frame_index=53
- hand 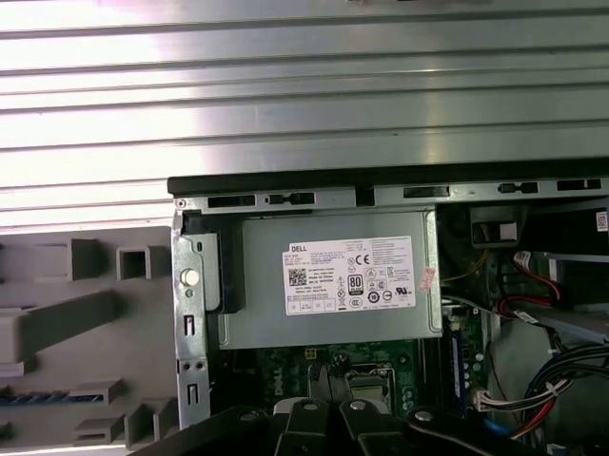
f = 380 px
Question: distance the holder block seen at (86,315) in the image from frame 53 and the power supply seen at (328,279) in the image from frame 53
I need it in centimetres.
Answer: 22.9 cm.

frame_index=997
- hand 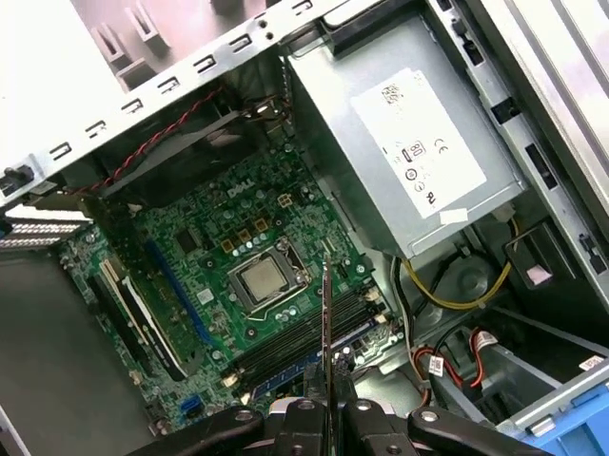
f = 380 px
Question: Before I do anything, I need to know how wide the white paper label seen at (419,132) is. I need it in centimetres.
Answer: 4.3 cm.

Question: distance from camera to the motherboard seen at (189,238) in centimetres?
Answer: 35.0 cm.

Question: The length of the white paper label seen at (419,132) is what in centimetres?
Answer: 7.8 cm.

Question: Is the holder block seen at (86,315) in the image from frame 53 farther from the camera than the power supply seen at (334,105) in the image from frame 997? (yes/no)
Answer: Yes.

